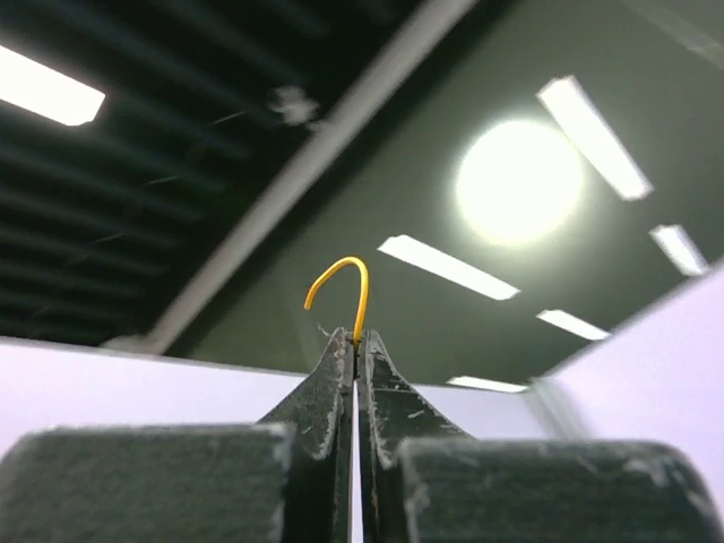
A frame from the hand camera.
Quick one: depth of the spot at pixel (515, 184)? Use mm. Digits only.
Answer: 1131
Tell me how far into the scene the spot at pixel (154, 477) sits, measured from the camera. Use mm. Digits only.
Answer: 31
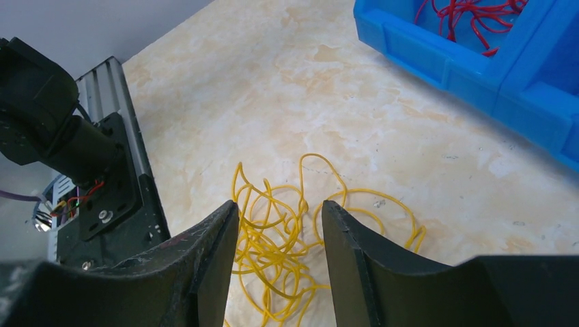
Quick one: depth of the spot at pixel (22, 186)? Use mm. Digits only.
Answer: 416
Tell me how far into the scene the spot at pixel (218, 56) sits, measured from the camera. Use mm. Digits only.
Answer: 429
